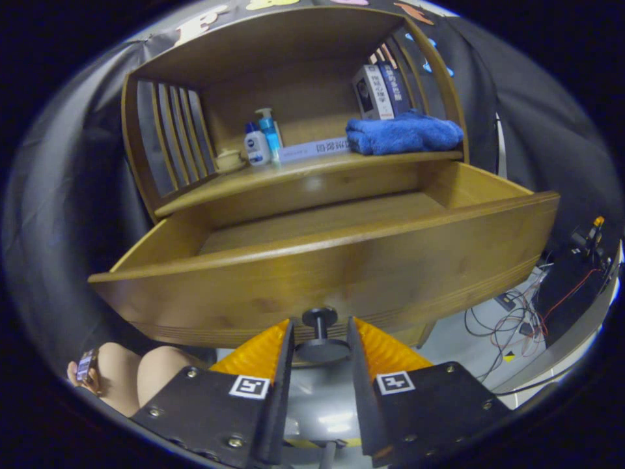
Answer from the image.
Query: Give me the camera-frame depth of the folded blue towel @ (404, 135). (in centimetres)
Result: around 25 centimetres
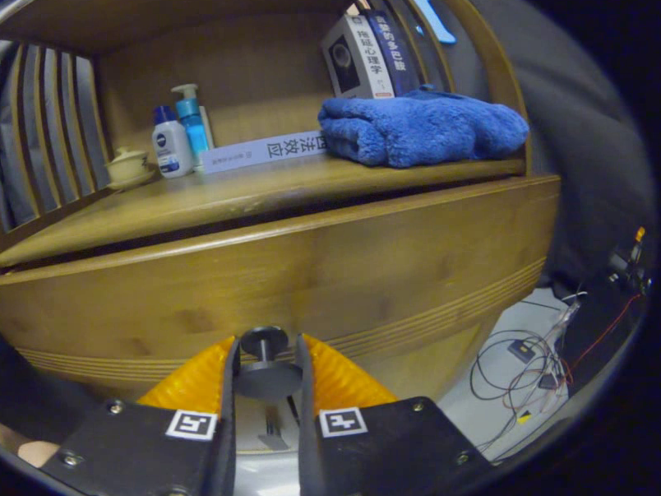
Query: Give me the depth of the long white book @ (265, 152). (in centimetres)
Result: around 31 centimetres
